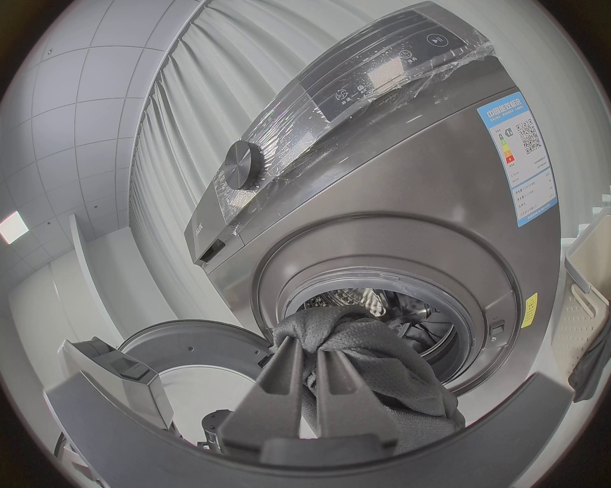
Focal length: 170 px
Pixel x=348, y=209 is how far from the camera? About 15.7 centimetres.
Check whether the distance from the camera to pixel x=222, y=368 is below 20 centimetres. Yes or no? no
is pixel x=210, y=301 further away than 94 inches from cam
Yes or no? no
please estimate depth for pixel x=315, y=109 About 12.7 centimetres from the camera.
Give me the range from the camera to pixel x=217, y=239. Estimated at 26.4 centimetres.
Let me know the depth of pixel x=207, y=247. Depth: 28.6 centimetres.
